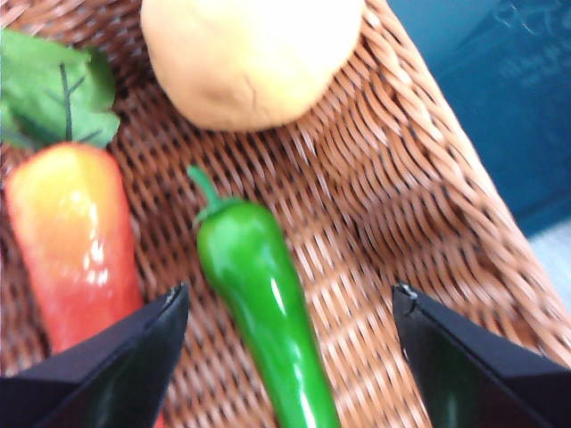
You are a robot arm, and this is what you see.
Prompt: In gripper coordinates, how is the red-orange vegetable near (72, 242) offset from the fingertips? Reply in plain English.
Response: Move 7.5 centimeters left, 1.4 centimeters up and 1.3 centimeters forward.

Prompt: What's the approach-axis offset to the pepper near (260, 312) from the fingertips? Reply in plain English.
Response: 1.1 centimeters forward.

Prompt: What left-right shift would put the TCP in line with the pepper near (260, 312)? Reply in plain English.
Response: About 1.2 centimeters left.

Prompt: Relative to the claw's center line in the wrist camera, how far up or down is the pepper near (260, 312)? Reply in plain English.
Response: Target offset 1.4 centimeters down.

